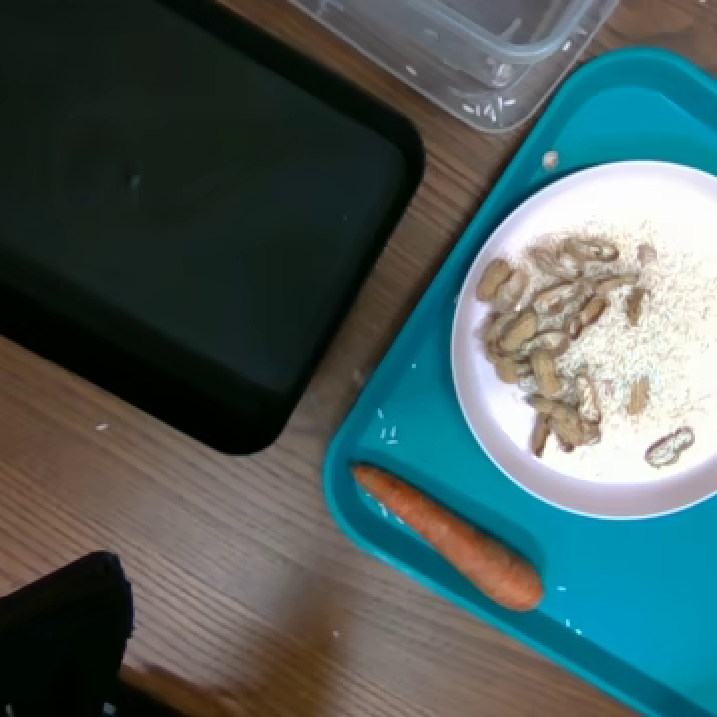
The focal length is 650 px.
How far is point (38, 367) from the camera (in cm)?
35.3
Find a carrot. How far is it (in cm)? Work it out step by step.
Location: (480, 556)
Opposite edges: (352, 475), (540, 600)
Size in the image = √((540 − 352)² + (600 − 475)²) = 226 px
Real size ≈ 12.4 cm
Distance = focal length × real size / size in the image = 650 × 12.4 / 226 = 35.7 cm
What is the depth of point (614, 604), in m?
0.382
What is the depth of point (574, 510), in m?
0.354
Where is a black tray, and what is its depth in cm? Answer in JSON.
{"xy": [60, 218], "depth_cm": 33.8}
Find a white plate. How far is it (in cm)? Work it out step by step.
Location: (612, 188)
Opposite edges: (632, 162), (632, 516)
Size in the image = 516 − 162 = 354 px
Real size ≈ 18.9 cm
Distance = focal length × real size / size in the image = 650 × 18.9 / 354 = 34.7 cm
